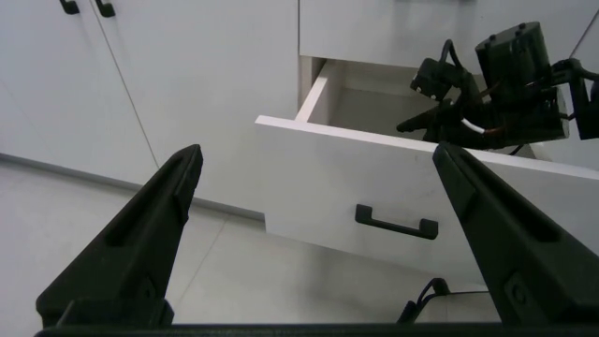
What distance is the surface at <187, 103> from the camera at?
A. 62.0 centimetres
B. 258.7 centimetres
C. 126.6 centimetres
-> A
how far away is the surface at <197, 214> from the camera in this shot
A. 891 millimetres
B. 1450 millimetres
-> A
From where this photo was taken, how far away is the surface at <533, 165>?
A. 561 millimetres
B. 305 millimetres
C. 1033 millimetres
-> B
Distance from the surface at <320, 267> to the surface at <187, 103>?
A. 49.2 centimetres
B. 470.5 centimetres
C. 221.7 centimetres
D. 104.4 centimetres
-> A
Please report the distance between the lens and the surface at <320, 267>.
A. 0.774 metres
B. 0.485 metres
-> A
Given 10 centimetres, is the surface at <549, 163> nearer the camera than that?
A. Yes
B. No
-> B
